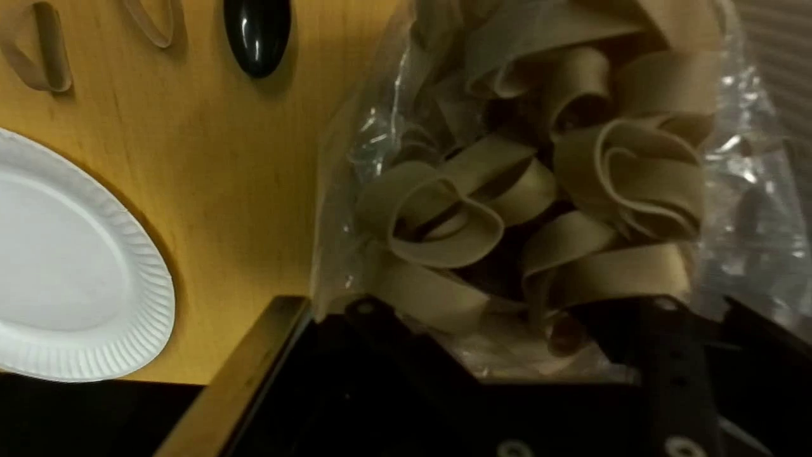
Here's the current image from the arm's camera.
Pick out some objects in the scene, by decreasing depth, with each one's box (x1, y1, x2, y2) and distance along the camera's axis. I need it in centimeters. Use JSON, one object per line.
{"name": "white paper plate", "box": [0, 129, 174, 382], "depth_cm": 35.4}
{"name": "beige rubber band", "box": [0, 1, 72, 93], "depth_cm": 26.9}
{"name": "black glossy oval object", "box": [223, 0, 292, 78], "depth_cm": 23.7}

